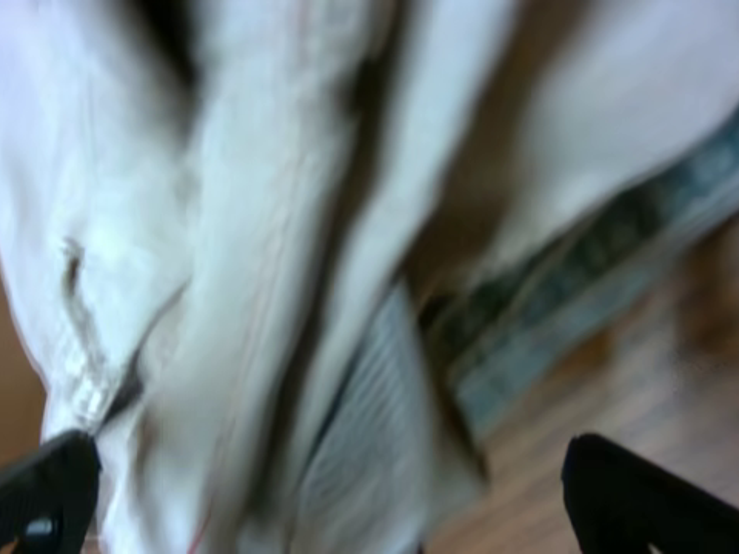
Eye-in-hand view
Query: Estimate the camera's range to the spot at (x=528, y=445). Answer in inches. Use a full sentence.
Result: The range from the camera to the spot at (x=528, y=445) is 6.5 in.
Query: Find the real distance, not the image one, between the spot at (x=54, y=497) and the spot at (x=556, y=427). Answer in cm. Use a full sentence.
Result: distance from the spot at (x=54, y=497) to the spot at (x=556, y=427) is roughly 13.6 cm
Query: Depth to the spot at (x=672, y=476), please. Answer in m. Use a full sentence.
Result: Relative to the camera, the spot at (x=672, y=476) sits at a depth of 0.076 m.
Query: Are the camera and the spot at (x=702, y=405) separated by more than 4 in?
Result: Yes.
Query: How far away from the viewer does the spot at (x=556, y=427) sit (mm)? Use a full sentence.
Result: The spot at (x=556, y=427) lies at roughly 158 mm from the camera.
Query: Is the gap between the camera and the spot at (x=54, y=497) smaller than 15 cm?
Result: Yes.
